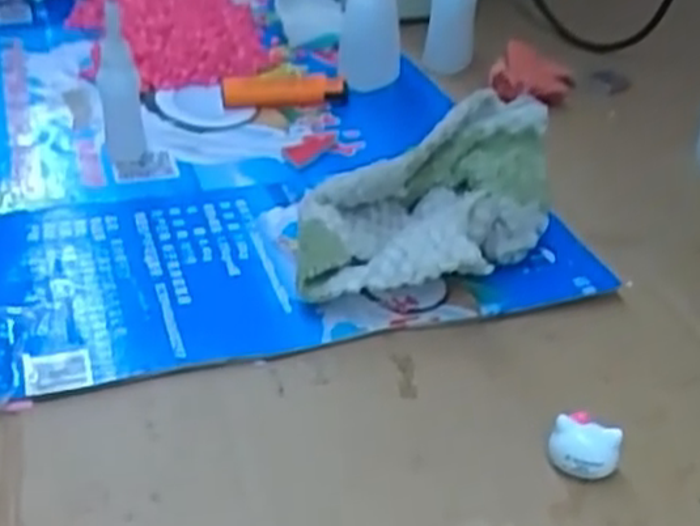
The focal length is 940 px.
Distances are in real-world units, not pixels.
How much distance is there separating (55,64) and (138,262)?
0.244 m

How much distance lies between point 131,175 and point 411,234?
0.609ft

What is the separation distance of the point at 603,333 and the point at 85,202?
27.2 cm

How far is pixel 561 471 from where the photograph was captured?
35.0 centimetres

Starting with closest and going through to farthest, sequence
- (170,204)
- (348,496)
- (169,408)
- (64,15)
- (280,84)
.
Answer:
1. (348,496)
2. (169,408)
3. (170,204)
4. (280,84)
5. (64,15)

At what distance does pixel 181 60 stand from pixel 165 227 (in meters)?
0.180

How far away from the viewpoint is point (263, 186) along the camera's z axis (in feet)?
1.696

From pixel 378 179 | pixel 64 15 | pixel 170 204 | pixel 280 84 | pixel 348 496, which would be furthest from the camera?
pixel 64 15

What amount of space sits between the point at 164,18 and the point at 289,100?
5.65 inches

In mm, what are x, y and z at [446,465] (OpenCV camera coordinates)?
(37, 77, 354)

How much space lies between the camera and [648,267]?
0.471 meters

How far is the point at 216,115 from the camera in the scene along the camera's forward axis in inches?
22.88

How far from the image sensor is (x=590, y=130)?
60.6 cm

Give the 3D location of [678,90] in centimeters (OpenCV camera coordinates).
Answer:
(22.1, -11.6, 63.2)

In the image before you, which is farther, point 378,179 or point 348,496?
point 378,179

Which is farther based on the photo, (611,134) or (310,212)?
(611,134)

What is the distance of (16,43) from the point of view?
0.667 m

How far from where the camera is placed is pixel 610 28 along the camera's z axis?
2.708ft

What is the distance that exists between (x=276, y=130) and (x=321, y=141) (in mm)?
39

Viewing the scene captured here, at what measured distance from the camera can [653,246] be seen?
0.492m

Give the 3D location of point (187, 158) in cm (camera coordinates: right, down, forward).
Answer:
(-9.3, -6.0, 54.6)

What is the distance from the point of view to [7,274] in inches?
17.43

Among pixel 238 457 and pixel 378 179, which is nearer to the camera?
pixel 238 457
